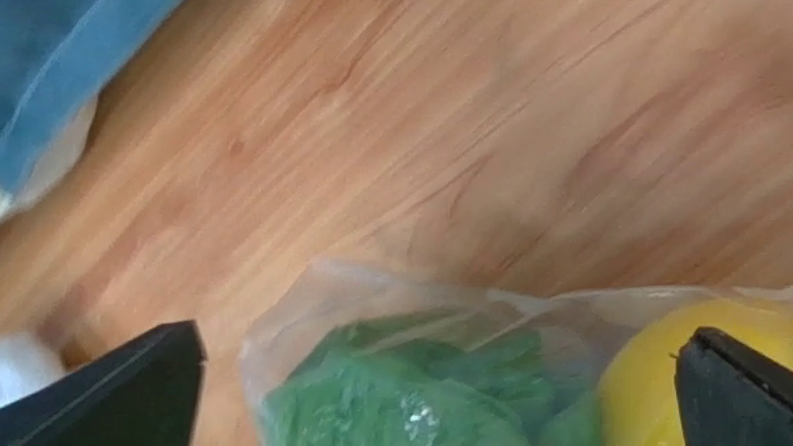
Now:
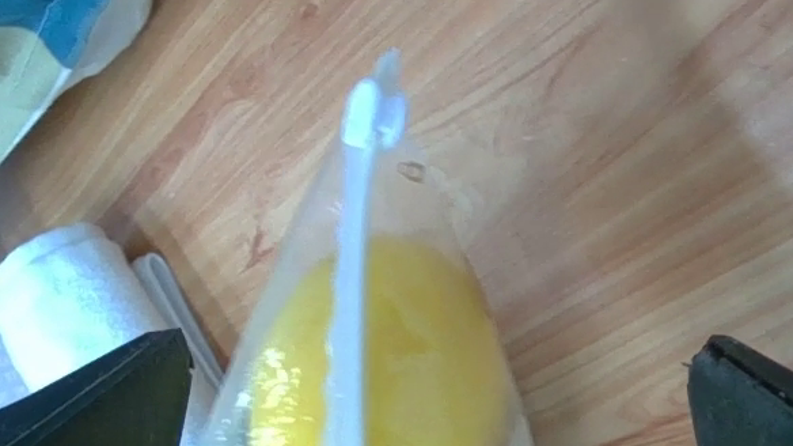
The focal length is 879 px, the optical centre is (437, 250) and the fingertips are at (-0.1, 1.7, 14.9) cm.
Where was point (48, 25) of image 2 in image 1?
out of view
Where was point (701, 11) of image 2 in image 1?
[577, 138]
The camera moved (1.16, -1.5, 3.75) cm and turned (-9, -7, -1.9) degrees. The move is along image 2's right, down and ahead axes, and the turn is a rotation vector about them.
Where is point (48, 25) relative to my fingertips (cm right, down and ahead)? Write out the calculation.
In image 1: out of view, so can't triangulate
Estimated depth ≈ 33.7 cm
Right of the camera = (x − centre x) × depth / focal length = (48 − 437) × 33.7 / 879 = -14.9 cm
Down from the camera = (y − centre y) × depth / focal length = (25 − 250) × 33.7 / 879 = -8.6 cm
From the fingertips = (right, down, depth) − fingertips = (-14.9, -8.6, 33.7) − (-0.1, 1.7, 14.9) = (-14.8, -10.3, 18.8) cm
Would the fingertips close on that exact spot? no
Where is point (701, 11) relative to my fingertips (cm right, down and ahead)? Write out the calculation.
In image 1: (577, 138)
Lens distortion: small, but the shift is too small to rely on once the turn is undone
Estimated depth ≈ 24.4 cm
Right of the camera = (x − centre x) × depth / focal length = (701 − 437) × 24.4 / 879 = 7.3 cm
Down from the camera = (y − centre y) × depth / focal length = (11 − 250) × 24.4 / 879 = -6.6 cm
From the fingertips = (right, down, depth) − fingertips = (7.3, -6.6, 24.4) − (-0.1, 1.7, 14.9) = (7.4, -8.3, 9.5) cm
Would the fingertips close on that exact spot? no
